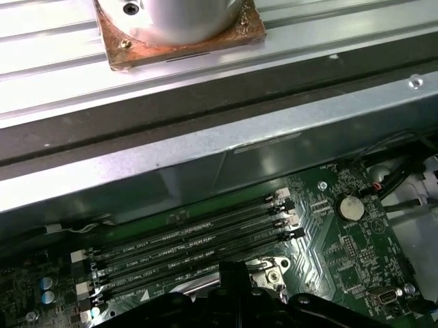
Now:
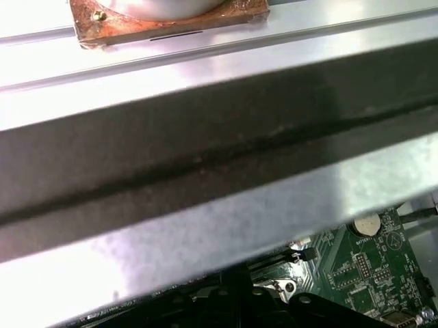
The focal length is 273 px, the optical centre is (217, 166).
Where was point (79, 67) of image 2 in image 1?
[109, 85]
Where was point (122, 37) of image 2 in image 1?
[143, 60]
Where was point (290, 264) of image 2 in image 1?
[284, 243]
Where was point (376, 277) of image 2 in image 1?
[361, 257]
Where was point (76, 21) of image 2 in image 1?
[107, 49]
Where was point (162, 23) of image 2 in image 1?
[176, 48]
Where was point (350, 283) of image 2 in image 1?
[338, 261]
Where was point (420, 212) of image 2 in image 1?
[405, 203]
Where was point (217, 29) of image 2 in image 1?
[222, 51]
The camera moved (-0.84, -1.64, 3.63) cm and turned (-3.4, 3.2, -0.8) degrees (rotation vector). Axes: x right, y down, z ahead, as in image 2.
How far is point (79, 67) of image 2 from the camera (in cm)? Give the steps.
Same point in image 1: (109, 85)
Lens distortion: small
Without the rotation = (109, 85) rotated by (3.4, -3.2, 0.8) degrees = (90, 63)
Shift in x = 90 - 79 = 11 px
Pixels from centre = 90 - 217 = -127 px
Depth = (focal length × move right - pixels from centre × move ahead) / shift = (273 × (-0.84) - (-127) × 3.63) / 11 = (-229.32 - (-461.01)) / 11 = 231.69 / 11 = 21.1 cm
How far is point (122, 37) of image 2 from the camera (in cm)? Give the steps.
Same point in image 1: (143, 60)
Lens distortion: small
Without the rotation = (143, 60) rotated by (3.4, -3.2, 0.8) degrees = (126, 38)
Shift in x = 126 - 122 = 4 px, too small to triangulate
Estimated depth ≈ 20.8 cm
